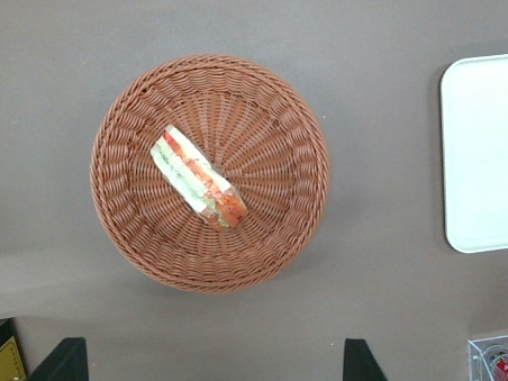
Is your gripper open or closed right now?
My gripper is open.

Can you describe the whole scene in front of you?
I'm looking down at a grey surface with a round brown woven basket holding what looks like a wrapped sandwich. A white rectangular tray is partly in view on the right, and a clear item with something red in it is in the bottom right corner. Two dark gripper fingers show at the bottom edge, with a black and yellow object in the bottom left corner.

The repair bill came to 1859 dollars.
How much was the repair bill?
1859 dollars

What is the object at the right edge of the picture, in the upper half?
It looks like a white rectangular tray with rounded corners.

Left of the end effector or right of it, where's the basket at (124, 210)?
left

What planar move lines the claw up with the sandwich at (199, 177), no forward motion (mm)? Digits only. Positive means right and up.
[-43, 31]

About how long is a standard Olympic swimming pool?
A standard Olympic swimming pool is 50 metres long.

